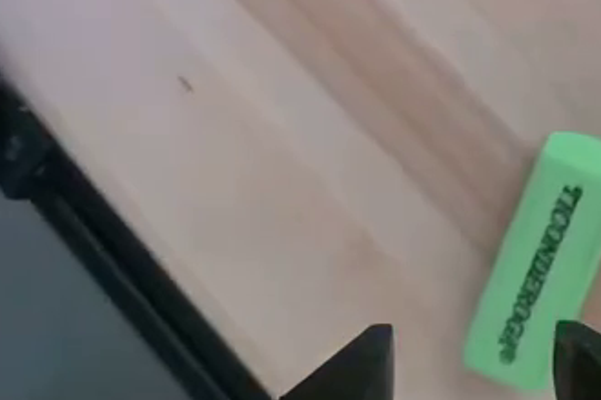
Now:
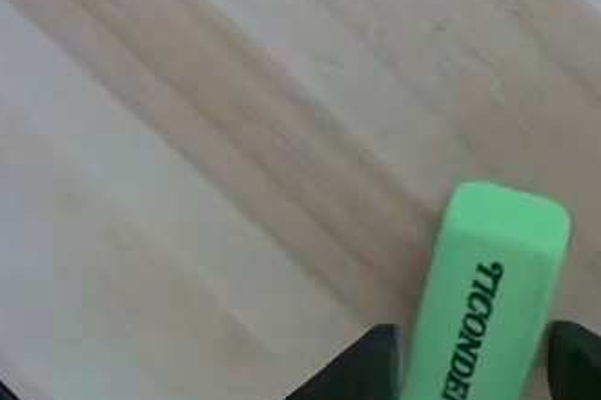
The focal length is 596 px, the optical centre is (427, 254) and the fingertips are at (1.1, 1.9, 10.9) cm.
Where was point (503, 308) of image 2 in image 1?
[579, 223]
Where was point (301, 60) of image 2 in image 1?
[440, 35]
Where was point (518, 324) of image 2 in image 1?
[589, 236]
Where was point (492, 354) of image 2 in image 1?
[566, 257]
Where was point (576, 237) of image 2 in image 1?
out of view
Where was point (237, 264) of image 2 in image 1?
[370, 186]
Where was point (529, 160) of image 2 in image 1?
out of view
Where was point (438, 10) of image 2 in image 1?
[551, 0]
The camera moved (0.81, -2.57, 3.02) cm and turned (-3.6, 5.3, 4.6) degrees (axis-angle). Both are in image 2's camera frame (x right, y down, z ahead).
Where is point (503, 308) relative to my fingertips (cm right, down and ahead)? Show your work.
Match in image 1: (579, 223)
Lens distortion: small
With the camera's turn undone = (579, 223) rotated by (3.6, -5.3, -4.6) degrees = (518, 176)
Shift in y = 176 - 308 = -132 px
Pixels from centre = 176 - 254 = -78 px
Depth = (focal length * move down - pixels from centre * move ahead) / shift = (596 * (-2.57) - (-78) * 3.02) / (-132) = (-1531.72 - (-235.56)) / (-132) = -1296.16 / (-132) = 9.8 cm
Right of the camera = (x - centre x) * depth / focal length = (503 - 427) * 9.8 / 596 = 1.2 cm
Down from the camera = (y - centre y) * depth / focal length = (308 - 254) * 9.8 / 596 = 0.9 cm
Offset = (right, down, depth) - fingertips = (1.2, 0.9, 9.8) - (1.1, 1.9, 10.9) = (0.1, -1.0, -1.1) cm
Between the fingers? maybe
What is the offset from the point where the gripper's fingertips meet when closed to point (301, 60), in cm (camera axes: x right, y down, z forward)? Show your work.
Match in image 1: (440, 35)
Lens distortion: small
With the camera's turn undone = (440, 35) rotated by (3.6, -5.3, -4.6) degrees = (365, -8)
Shift in y = -8 - 60 = -68 px
Pixels from centre = -8 - 254 = -262 px
Depth = (focal length * move down - pixels from centre * move ahead) / shift = (596 * (-2.57) - (-262) * 3.02) / (-68) = (-1531.72 - (-791.24)) / (-68) = -740.48 / (-68) = 10.9 cm
Right of the camera = (x - centre x) * depth / focal length = (301 - 427) * 10.9 / 596 = -2.3 cm
Down from the camera = (y - centre y) * depth / focal length = (60 - 254) * 10.9 / 596 = -3.5 cm
Offset = (right, down, depth) - fingertips = (-2.3, -3.5, 10.9) - (1.1, 1.9, 10.9) = (-3.4, -5.4, 0.0) cm
Between the fingers? no
